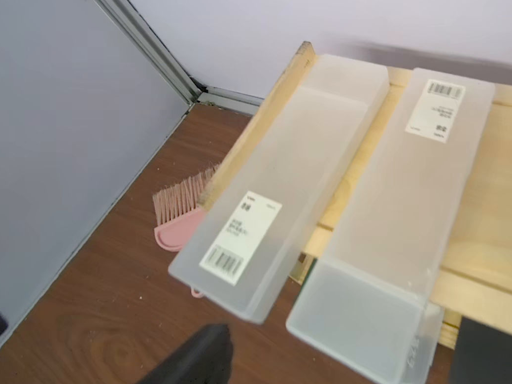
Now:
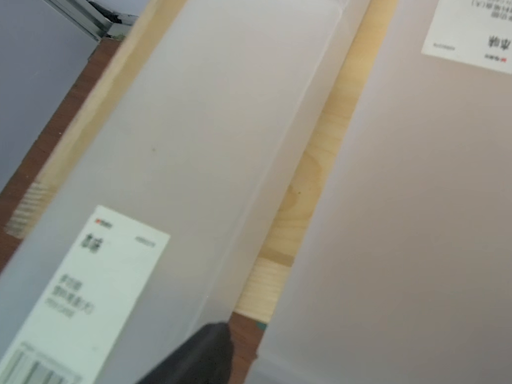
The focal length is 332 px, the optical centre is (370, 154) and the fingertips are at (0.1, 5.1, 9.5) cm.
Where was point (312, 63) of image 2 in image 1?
[351, 133]
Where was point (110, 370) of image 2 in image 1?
[255, 257]
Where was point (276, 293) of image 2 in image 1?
[322, 242]
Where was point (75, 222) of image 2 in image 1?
[237, 197]
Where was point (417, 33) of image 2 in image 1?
[403, 121]
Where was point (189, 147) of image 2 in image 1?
[290, 168]
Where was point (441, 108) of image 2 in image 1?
[410, 158]
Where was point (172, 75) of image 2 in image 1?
[282, 135]
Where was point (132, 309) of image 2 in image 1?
[265, 234]
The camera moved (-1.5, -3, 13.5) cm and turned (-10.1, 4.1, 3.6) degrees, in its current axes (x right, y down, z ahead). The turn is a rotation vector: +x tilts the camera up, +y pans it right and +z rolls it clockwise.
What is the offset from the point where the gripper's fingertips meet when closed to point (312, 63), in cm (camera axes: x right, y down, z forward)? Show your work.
Match in image 1: (351, 133)
Lens distortion: small, but non-square pixels can throw off triangulation
Depth ≈ 13.9 cm
Right of the camera ≈ -2.4 cm
Down from the camera ≈ -3.6 cm
Offset = (right, down, depth) - fingertips = (-2.4, -3.6, 13.9) - (0.1, 5.1, 9.5) = (-2.5, -8.7, 4.4) cm
If I closed now, would that point be between the fingertips? no
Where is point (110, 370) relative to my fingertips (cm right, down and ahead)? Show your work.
Match in image 1: (255, 257)
Lens distortion: small
Corrected for the turn = (255, 257) rotated by (10.1, -4.1, -3.6) degrees = (238, 205)
Shift in y = 205 - 370 = -165 px
Pixels from centre = 205 - 154 = 51 px
Depth = (focal length × move down - pixels from centre × move ahead) / shift = (332 × (-3) - 51 × 13.5) / (-165) = (-996 - 688.5) / (-165) = -1684.5 / (-165) = 10.2 cm
Right of the camera ≈ -8.1 cm
Down from the camera ≈ 6.2 cm
Offset = (right, down, depth) - fingertips = (-8.1, 6.2, 10.2) - (0.1, 5.1, 9.5) = (-8.2, 1.1, 0.7) cm
If I closed now, would that point be between the fingertips? no
